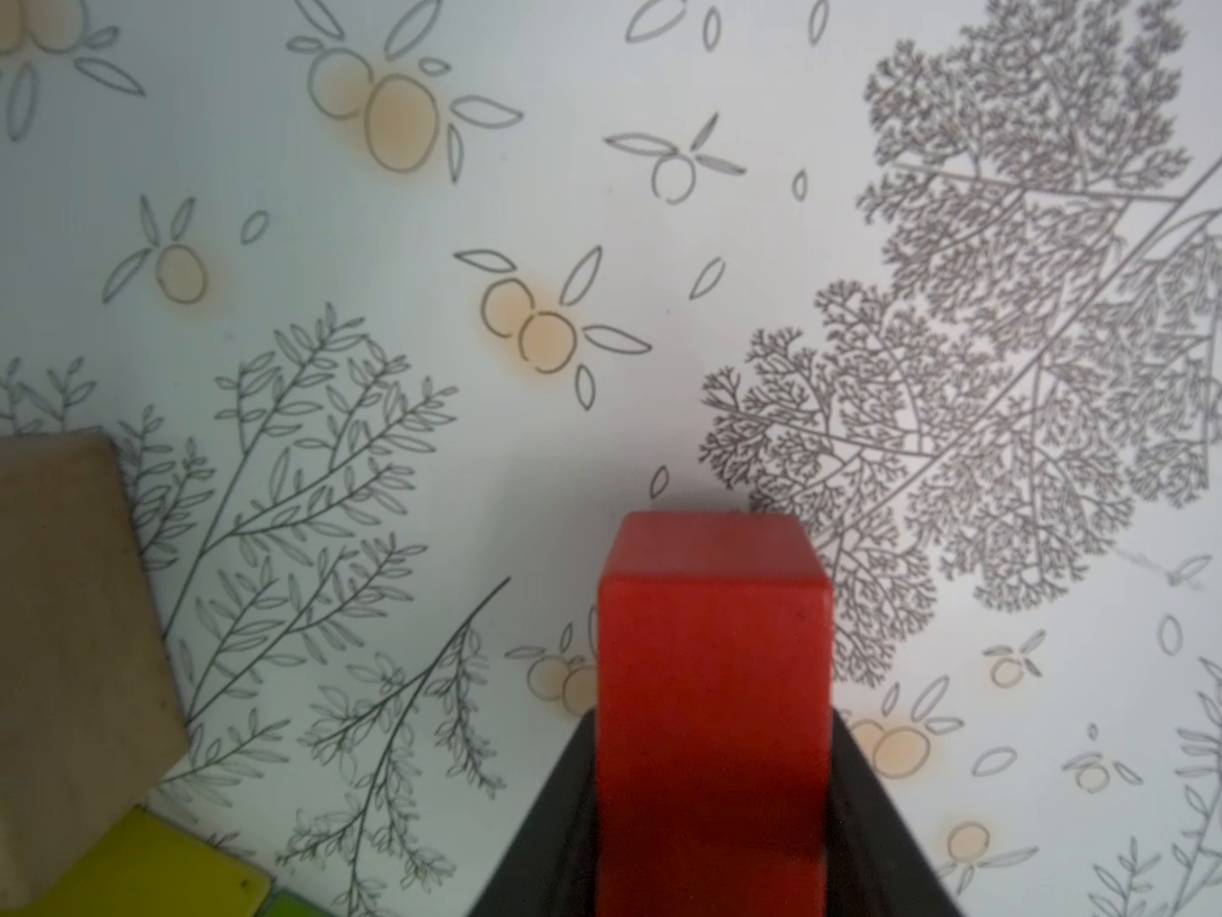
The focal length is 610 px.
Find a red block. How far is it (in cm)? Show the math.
Pixel: (719, 606)
Opposite edges: (596, 722), (830, 727)
Apparent span = √((830 − 596)² + (727 − 722)²) = 234 px
True span ≈ 3.0 cm
Depth = focal length × true span / apparent span = 610 × 3.0 / 234 = 7.8 cm
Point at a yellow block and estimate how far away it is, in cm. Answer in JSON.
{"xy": [154, 880], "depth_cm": 11.1}
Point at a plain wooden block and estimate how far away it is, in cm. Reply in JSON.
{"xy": [4, 712], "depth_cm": 8.4}
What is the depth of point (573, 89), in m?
0.090
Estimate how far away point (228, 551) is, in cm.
10.7
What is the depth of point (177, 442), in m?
0.103
